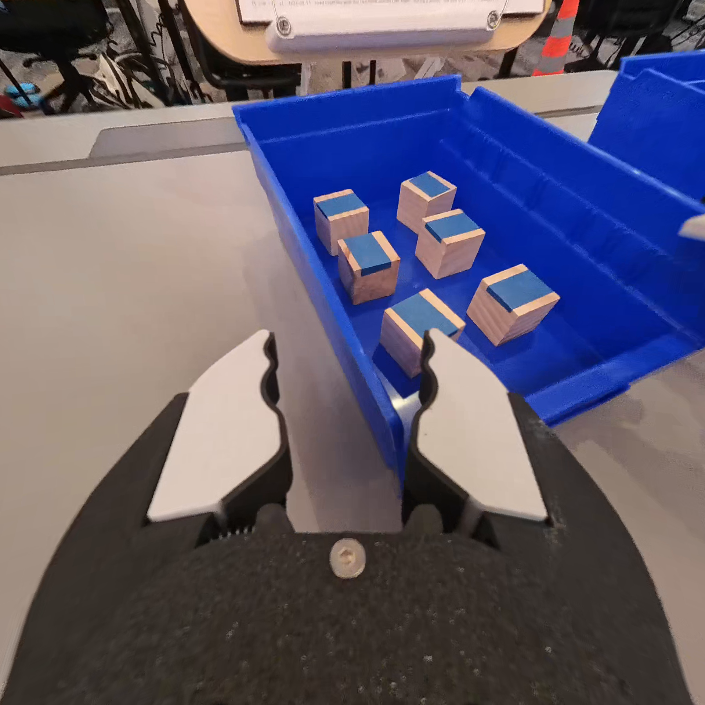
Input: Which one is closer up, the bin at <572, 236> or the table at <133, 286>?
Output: The bin
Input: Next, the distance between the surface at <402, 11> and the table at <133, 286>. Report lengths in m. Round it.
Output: 0.34 m
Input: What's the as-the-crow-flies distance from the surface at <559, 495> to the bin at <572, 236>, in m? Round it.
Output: 0.23 m
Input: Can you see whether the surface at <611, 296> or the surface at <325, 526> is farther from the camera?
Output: The surface at <611, 296>
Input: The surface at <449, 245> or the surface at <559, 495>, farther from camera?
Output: The surface at <449, 245>
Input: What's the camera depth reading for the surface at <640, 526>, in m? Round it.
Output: 0.17 m
